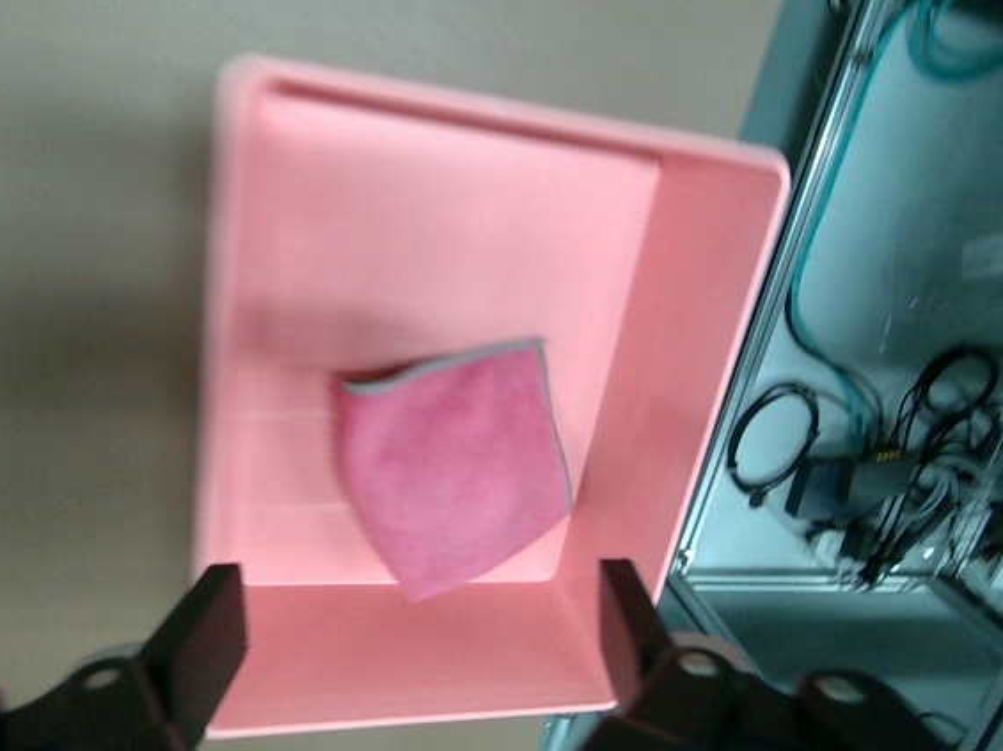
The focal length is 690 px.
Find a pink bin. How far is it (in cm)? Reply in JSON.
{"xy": [703, 361], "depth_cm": 35.6}
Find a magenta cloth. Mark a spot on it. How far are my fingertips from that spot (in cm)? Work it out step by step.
Where the fingertips would meet: at (424, 577), depth ≈ 16.4 cm
Magenta cloth: at (457, 467), depth ≈ 39.9 cm
Ahead = object depth - fingertip depth = 39.9 - 16.4 = 23.5 cm
Right of the fingertips ≈ 0.4 cm
Down from the fingertips ≈ 2.1 cm
Distance = √(ahead² + right² + down²) = √(23.5² + 0.4² + 2.1²) = 23.6 cm
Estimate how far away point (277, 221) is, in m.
0.351
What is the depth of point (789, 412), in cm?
144.5
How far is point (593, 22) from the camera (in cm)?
36.1
